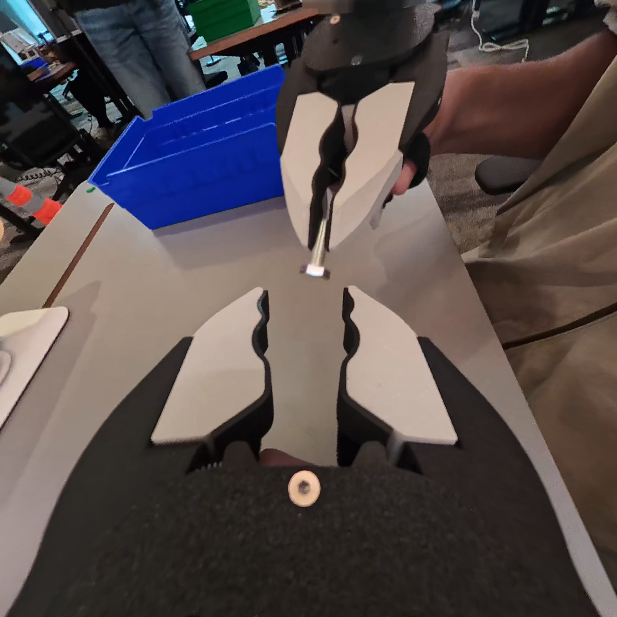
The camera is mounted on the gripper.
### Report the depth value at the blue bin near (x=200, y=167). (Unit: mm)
Approximately 350 mm.

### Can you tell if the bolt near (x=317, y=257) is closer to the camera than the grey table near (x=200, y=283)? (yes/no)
yes

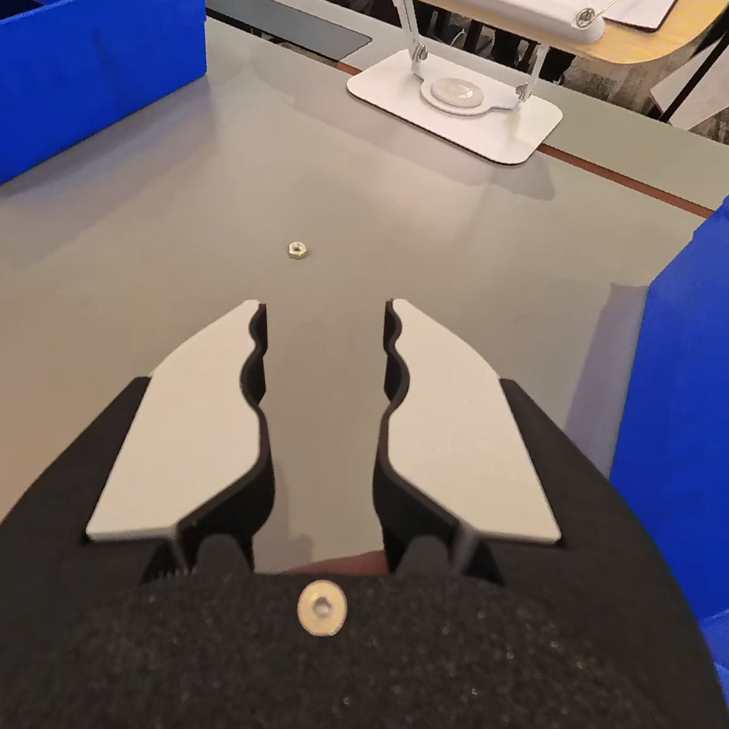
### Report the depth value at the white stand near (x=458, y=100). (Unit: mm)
Approximately 442 mm.

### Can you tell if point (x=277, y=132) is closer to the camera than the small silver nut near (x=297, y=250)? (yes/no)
no

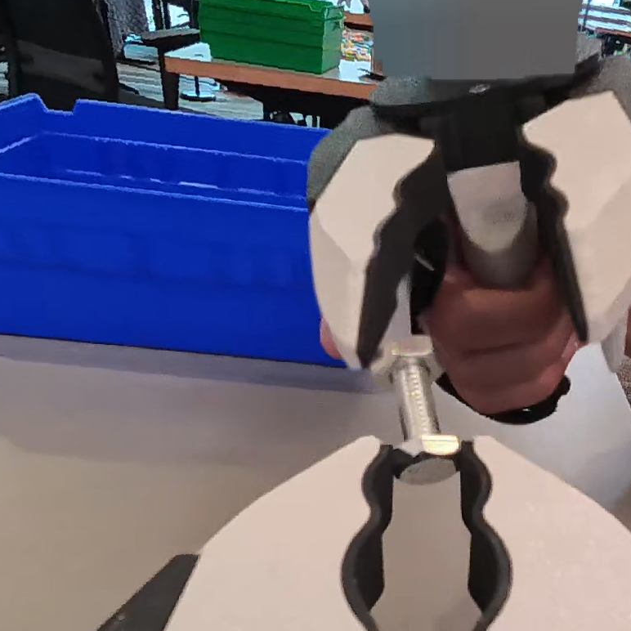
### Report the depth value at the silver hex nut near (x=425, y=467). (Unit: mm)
Approximately 124 mm.

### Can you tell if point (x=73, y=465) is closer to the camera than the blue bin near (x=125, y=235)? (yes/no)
yes

